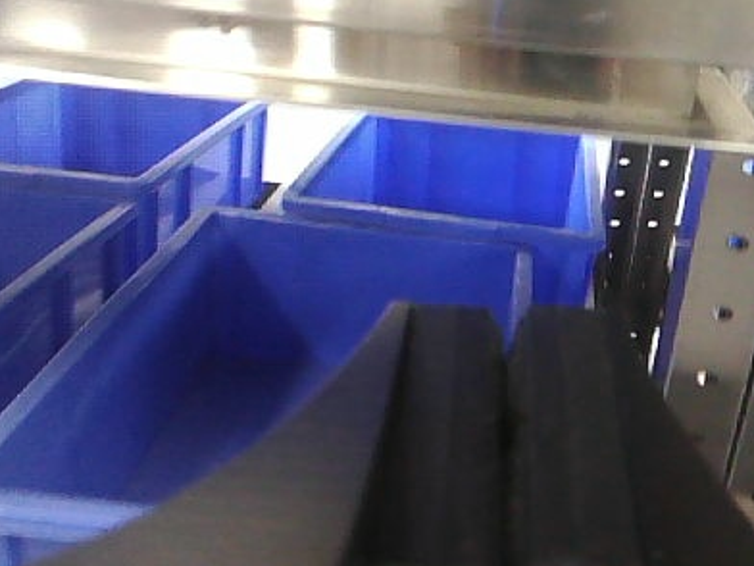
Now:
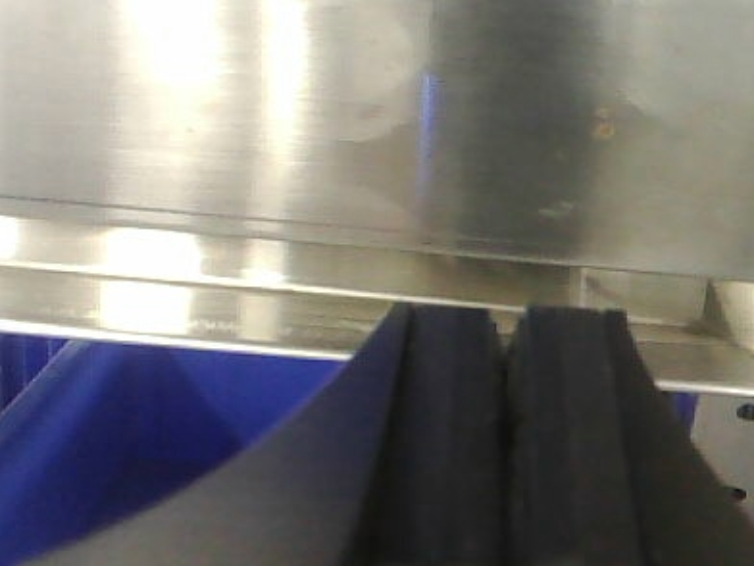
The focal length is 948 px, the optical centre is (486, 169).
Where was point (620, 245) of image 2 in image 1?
[636, 42]
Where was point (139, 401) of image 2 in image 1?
[220, 303]
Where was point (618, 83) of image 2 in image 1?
out of view
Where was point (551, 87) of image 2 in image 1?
out of view
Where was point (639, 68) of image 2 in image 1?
out of view
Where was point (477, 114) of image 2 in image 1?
out of view
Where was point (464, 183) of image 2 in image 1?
out of view
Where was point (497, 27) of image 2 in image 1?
out of view
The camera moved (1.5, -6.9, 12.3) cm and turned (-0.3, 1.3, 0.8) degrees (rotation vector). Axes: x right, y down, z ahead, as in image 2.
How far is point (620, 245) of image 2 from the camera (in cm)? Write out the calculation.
In image 1: (636, 42)
Lens distortion: small
Corrected for the turn = (636, 42) rotated by (0.3, -1.3, -0.8) degrees = (612, 35)
Shift in y = 35 − 245 = -210 px
Pixels from centre = 35 − 169 = -134 px
Depth = (focal length × move down − pixels from centre × move ahead) ÷ shift = (948 × (-6.9) − (-134) × 12.3) ÷ (-210) = (-6541.2 − (-1648.2)) ÷ (-210) = -4893 ÷ (-210) = 23.3 cm
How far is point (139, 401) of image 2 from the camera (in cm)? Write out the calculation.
In image 1: (220, 303)
Lens distortion: small
Corrected for the turn = (220, 303) rotated by (0.3, -1.3, -0.8) degrees = (199, 303)
Shift in y = 303 − 401 = -98 px
Pixels from centre = 303 − 169 = 134 px
Depth = (focal length × move down − pixels from centre × move ahead) ÷ shift = (948 × (-6.9) − 134 × 12.3) ÷ (-98) = (-6541.2 − 1648.2) ÷ (-98) = -8189.4 ÷ (-98) = 83.6 cm
